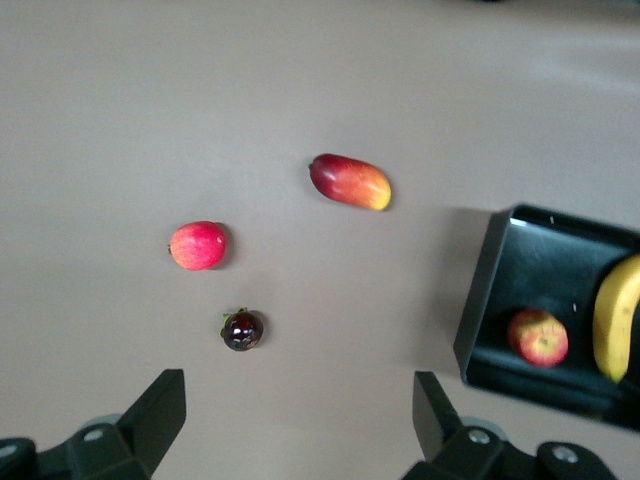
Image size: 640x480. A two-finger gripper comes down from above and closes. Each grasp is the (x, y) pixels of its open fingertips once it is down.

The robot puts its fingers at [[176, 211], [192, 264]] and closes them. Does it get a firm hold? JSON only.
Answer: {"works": false, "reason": "finger_hits_object"}

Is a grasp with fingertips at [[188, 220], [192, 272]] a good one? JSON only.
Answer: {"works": true}

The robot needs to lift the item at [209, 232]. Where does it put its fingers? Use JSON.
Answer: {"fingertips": [[194, 216], [208, 274]]}

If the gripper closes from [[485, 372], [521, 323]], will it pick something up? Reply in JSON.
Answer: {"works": false, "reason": "finger_hits_object"}

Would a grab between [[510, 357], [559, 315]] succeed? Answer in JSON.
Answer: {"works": true}

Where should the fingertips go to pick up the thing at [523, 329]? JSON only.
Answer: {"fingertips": [[512, 359], [556, 310]]}

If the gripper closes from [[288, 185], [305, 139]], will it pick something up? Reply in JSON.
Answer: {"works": false, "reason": "misses"}

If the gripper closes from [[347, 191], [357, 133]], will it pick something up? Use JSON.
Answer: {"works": false, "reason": "finger_hits_object"}

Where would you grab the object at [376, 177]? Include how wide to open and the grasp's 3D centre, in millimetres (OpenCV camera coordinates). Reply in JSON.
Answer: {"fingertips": [[343, 210], [357, 153]], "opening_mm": 84, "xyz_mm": [39, -90, 560]}

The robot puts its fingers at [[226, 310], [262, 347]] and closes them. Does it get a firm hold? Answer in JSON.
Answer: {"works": true}

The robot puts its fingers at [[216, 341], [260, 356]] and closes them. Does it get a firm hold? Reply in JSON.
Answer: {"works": false, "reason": "slips"}

